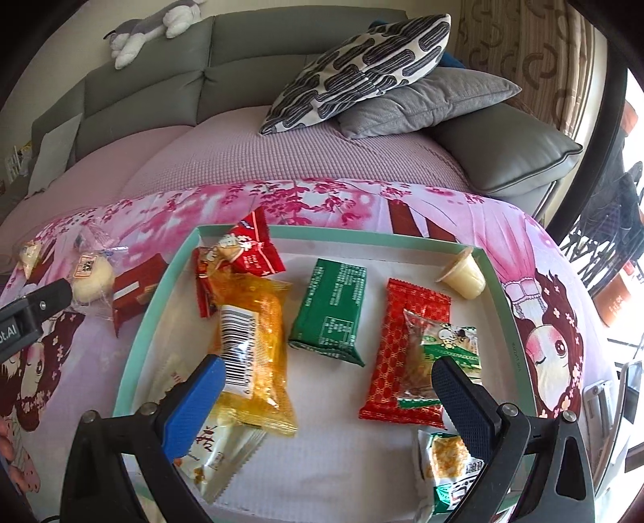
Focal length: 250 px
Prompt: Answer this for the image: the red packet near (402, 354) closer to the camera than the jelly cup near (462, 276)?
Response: Yes.

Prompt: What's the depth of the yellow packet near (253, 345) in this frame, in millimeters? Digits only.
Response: 128

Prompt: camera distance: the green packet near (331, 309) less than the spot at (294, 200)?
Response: Yes.

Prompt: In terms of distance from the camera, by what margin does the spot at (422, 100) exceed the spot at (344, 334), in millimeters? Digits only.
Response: 192

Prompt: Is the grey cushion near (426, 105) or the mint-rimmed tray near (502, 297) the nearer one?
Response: mint-rimmed tray

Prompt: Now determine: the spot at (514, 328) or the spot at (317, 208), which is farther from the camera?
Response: spot at (317, 208)

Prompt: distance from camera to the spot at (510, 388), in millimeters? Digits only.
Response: 145

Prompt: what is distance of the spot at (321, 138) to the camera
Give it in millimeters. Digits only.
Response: 391

